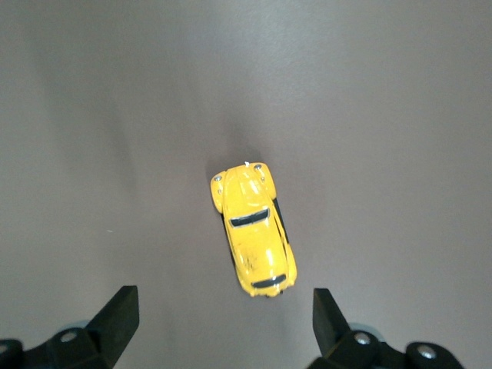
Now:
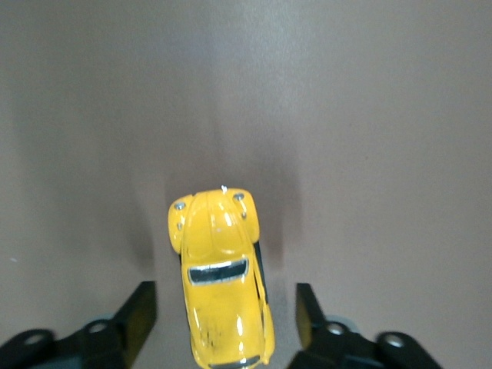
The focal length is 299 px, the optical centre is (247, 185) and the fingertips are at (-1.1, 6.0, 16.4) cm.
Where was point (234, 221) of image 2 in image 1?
[257, 184]
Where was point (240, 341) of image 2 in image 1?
[270, 264]
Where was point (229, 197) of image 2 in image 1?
[251, 168]
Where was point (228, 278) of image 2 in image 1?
[257, 221]
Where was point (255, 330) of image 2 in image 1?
[280, 256]
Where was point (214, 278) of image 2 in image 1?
[247, 222]
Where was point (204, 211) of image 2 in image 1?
[234, 179]
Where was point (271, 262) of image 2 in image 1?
[288, 213]
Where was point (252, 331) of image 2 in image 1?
[278, 257]
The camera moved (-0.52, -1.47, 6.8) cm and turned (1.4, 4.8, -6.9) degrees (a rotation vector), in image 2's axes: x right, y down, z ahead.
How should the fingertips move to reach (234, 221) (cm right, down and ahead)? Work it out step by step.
Same point in image 1: (257, 184)
Lens distortion: small
Without the rotation = (257, 184) rotated by (-1.4, -4.8, 6.9) degrees = (232, 191)
Parallax in y = 191 - 221 = -30 px
Pixels from centre = 191 - 185 = 6 px
Depth = (focal length * move down - pixels from centre * move ahead) / parallax = (299 * (-1.47) - 6 * 6.8) / (-30) = (-439.53 - 40.8) / (-30) = -480.33 / (-30) = 16.0 cm
Right of the camera = (x - centre x) * depth / focal length = (234 - 247) * 16.0 / 299 = -0.7 cm
Down from the camera = (y - centre y) * depth / focal length = (221 - 185) * 16.0 / 299 = 1.9 cm
From the fingertips = (right, down, depth) - fingertips = (-0.7, 1.9, 16.0) - (-1.1, 6.0, 16.4) = (0.4, -4.1, -0.4) cm
Is that point where the fingertips would close? no
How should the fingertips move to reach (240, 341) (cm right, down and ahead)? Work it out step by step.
Same point in image 1: (270, 264)
Lens distortion: small
Without the rotation = (270, 264) rotated by (-1.4, -4.8, 6.9) degrees = (235, 272)
Parallax in y = 272 - 341 = -69 px
Pixels from centre = 272 - 185 = 87 px
Depth = (focal length * move down - pixels from centre * move ahead) / parallax = (299 * (-1.47) - 87 * 6.8) / (-69) = (-439.53 - 591.6) / (-69) = -1031.13 / (-69) = 14.9 cm
Right of the camera = (x - centre x) * depth / focal length = (240 - 247) * 14.9 / 299 = -0.3 cm
Down from the camera = (y - centre y) * depth / focal length = (341 - 185) * 14.9 / 299 = 7.8 cm
From the fingertips = (right, down, depth) - fingertips = (-0.3, 7.8, 14.9) - (-1.1, 6.0, 16.4) = (0.8, 1.8, -1.5) cm
Is that point where the fingertips would close? maybe
